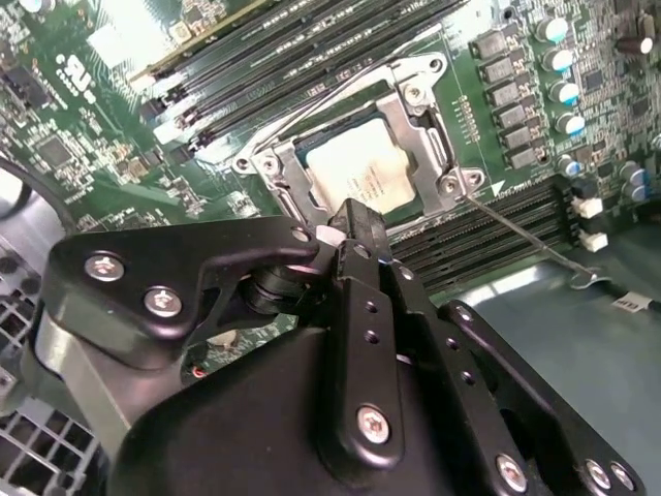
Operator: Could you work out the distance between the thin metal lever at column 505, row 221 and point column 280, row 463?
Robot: ~18.1 cm
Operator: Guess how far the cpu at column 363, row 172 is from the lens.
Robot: The cpu at column 363, row 172 sits about 18.6 cm away.
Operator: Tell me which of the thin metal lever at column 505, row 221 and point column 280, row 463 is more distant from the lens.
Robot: Farther: the thin metal lever at column 505, row 221
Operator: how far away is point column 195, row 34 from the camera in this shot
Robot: Roughly 16.3 cm from the viewpoint.
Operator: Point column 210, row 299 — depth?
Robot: It's roughly 9.5 cm from the lens.
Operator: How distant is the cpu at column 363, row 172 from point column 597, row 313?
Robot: About 12.7 cm.
